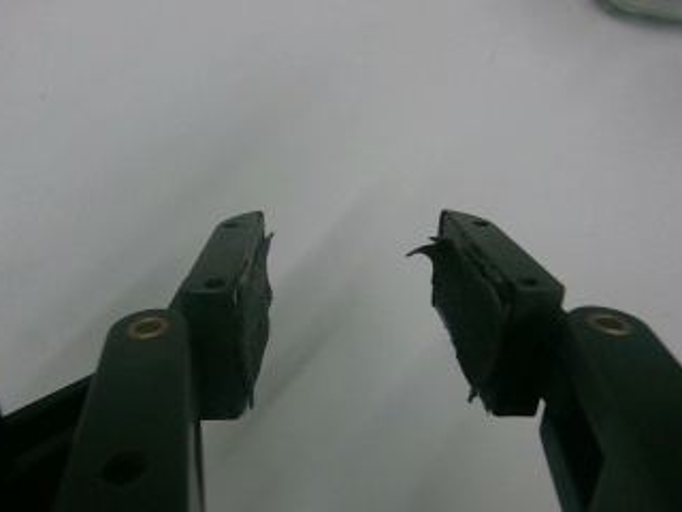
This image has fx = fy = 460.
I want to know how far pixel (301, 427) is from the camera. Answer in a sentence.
From the lens, pixel (301, 427) is about 14.0 cm away.
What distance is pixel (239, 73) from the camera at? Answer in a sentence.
The distance from the camera to pixel (239, 73) is 17.1 cm.
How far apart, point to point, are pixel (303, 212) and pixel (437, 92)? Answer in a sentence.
The actual distance between pixel (303, 212) and pixel (437, 92) is close to 7.7 cm.
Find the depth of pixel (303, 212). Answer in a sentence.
Pixel (303, 212) is at a depth of 16.0 cm.
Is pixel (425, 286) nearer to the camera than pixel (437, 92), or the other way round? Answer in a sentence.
Comparing how far pixel (437, 92) and pixel (425, 286) are from the camera, the nearer is pixel (425, 286).
